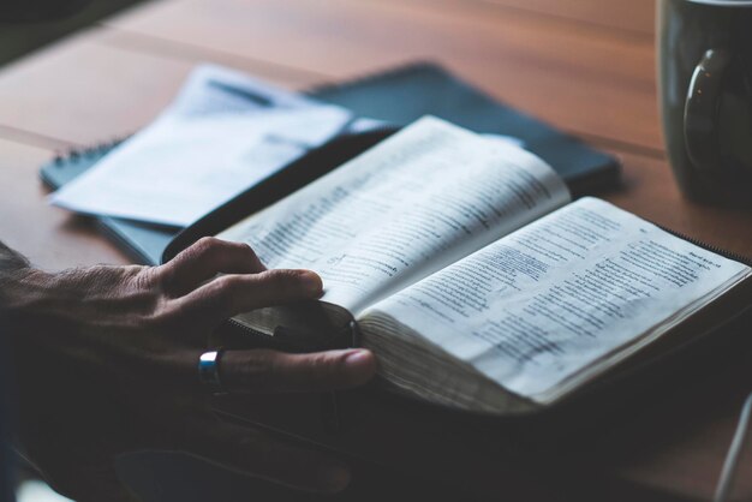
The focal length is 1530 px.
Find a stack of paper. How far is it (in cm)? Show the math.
Position in the image: (204, 150)
Edges: (53, 203), (346, 109)
Size in pixels = √((346 − 53)² + (203 − 109)²) = 308 px
Actual size ≈ 19.4 cm
Distance = focal length × actual size / size in pixels = 1530 × 19.4 / 308 = 96.4 cm
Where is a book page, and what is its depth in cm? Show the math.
Position in the image: (562, 296)
Edges: (368, 314), (746, 267)
Size in pixels = √((746 − 368)² + (314 − 267)²) = 381 px
Actual size ≈ 18.3 cm
Distance = focal length × actual size / size in pixels = 1530 × 18.3 / 381 = 73.5 cm
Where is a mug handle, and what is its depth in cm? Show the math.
Position in the image: (704, 109)
Edges: (698, 168), (711, 49)
Size in pixels = √((711 − 698)² + (168 − 49)²) = 120 px
Actual size ≈ 6.5 cm
Distance = focal length × actual size / size in pixels = 1530 × 6.5 / 120 = 82.9 cm
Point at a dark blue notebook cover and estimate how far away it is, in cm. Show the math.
Position in the image: (397, 111)
Edges: (46, 183), (613, 159)
Size in pixels = √((613 − 46)² + (183 − 159)²) = 568 px
Actual size ≈ 36.8 cm
Distance = focal length × actual size / size in pixels = 1530 × 36.8 / 568 = 99.1 cm
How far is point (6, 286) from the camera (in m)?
0.824
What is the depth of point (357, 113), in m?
1.006
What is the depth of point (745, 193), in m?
0.863
